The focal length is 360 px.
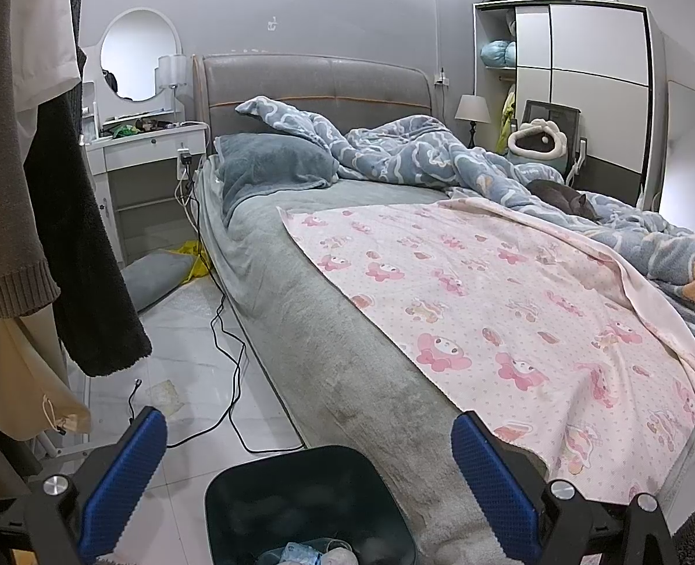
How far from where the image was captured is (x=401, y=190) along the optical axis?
1.149 m

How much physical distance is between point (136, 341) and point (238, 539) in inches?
15.07

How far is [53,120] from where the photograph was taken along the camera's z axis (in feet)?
1.172

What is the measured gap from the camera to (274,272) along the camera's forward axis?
724 millimetres

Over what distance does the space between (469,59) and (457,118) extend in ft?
1.930

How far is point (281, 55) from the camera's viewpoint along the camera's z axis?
1683 millimetres

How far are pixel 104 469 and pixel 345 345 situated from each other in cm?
41.7

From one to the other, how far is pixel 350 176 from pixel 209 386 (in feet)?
2.860

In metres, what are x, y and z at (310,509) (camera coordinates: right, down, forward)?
(-0.051, 0.357, 0.482)

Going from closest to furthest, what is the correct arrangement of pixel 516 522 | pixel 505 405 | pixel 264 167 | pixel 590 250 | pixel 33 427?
1. pixel 516 522
2. pixel 505 405
3. pixel 33 427
4. pixel 590 250
5. pixel 264 167

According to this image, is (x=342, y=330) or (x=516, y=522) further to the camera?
(x=342, y=330)

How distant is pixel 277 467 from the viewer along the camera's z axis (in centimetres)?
41.6

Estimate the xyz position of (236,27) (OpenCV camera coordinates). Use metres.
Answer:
(-0.554, -1.433, 1.547)

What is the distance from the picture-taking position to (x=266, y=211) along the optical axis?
88.9 centimetres

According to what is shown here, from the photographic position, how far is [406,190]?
1149 millimetres

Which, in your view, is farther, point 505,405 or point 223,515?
point 223,515

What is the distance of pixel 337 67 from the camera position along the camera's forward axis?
1825 millimetres

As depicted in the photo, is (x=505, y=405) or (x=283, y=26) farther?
(x=283, y=26)

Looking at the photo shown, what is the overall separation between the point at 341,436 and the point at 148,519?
1.528ft

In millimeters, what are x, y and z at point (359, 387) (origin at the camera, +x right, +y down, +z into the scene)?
(16, 129, 430)

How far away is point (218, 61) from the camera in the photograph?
1514 millimetres

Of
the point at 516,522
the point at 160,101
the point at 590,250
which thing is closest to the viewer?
the point at 516,522

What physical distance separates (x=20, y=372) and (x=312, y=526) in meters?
0.528
